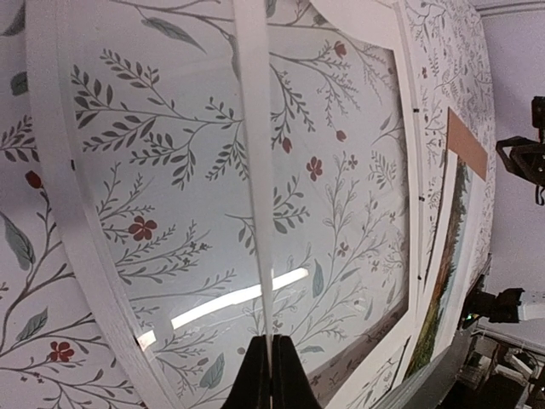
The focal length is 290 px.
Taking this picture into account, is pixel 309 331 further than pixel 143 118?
Yes

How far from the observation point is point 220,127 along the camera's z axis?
165 mm

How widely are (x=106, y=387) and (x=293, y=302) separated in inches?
5.92

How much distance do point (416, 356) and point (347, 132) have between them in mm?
427

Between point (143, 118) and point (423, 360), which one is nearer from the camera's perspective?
point (143, 118)

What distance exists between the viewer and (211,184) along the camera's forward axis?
166 millimetres

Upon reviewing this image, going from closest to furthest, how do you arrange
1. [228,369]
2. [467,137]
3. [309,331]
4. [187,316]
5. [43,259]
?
[43,259] → [187,316] → [228,369] → [309,331] → [467,137]

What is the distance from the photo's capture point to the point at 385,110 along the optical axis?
0.261m

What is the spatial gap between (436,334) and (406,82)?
18.38 inches

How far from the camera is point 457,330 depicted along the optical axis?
581 mm

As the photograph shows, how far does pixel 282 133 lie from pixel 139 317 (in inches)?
5.79

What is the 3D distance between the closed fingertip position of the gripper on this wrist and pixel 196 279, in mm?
86

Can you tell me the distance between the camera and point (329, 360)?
26.1 centimetres

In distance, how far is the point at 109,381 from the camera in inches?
5.40

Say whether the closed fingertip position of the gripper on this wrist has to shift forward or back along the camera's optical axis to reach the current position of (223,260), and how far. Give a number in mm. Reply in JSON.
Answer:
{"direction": "forward", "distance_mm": 83}

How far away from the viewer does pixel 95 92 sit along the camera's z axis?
0.396ft

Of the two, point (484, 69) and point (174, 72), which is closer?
point (174, 72)

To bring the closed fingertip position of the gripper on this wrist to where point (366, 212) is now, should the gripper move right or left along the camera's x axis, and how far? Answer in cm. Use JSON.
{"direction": "right", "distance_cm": 8.9}

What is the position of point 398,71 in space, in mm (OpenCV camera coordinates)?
(137, -138, 269)

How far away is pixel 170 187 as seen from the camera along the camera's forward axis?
0.152m

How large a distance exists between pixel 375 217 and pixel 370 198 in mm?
22

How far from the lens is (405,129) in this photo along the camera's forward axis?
0.939 ft

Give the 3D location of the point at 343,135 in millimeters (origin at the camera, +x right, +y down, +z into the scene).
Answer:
(60, -52, 227)

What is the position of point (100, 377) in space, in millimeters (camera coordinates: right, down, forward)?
(-103, 108, 134)

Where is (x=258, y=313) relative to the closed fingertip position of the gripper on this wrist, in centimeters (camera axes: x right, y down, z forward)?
(-0.9, 3.0, 10.5)

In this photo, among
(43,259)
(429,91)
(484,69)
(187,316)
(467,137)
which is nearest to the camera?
(43,259)

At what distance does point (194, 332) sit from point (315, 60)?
21.0 centimetres
